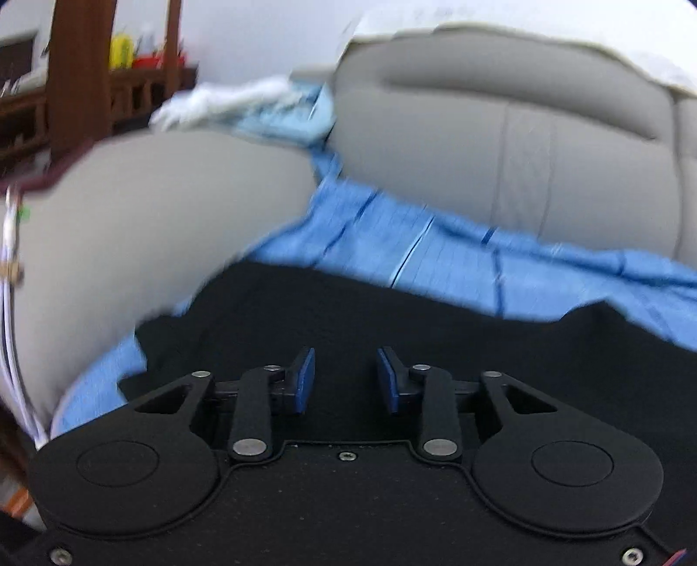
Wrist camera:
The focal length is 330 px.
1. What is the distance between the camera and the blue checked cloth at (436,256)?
Roughly 15.0 inches.
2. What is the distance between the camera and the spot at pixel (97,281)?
Roughly 8.7 inches.
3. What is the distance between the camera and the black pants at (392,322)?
Roughly 8.8 inches.
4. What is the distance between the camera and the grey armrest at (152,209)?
Roughly 11.5 inches.
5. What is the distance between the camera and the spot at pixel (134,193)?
Roughly 11.2 inches.
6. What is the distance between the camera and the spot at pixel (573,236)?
Roughly 15.9 inches.
